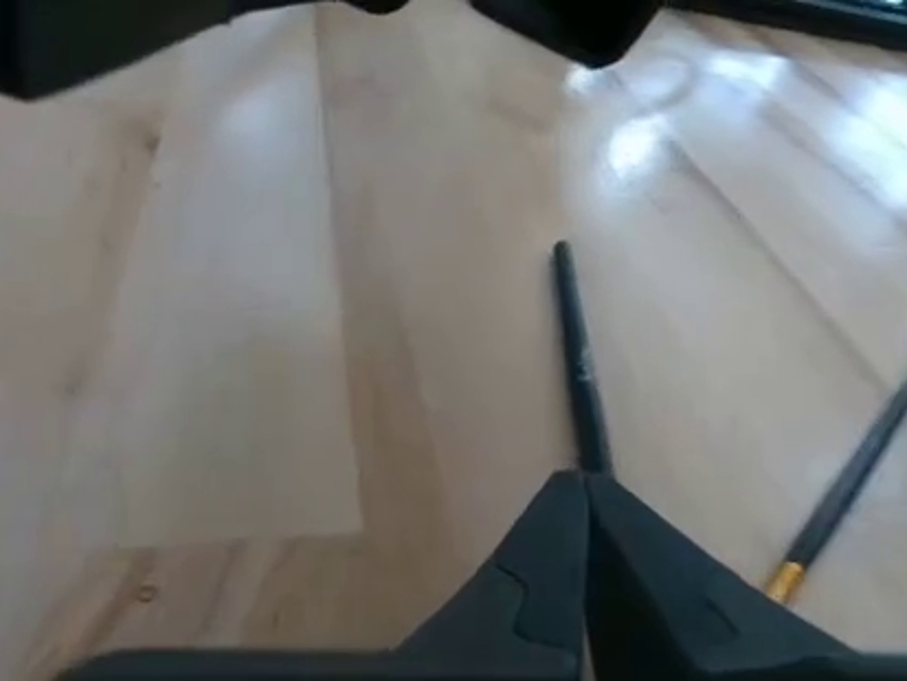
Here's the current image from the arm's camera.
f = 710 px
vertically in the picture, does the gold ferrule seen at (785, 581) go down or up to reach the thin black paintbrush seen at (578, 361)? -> up
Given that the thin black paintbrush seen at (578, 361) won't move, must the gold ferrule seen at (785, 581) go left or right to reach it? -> left
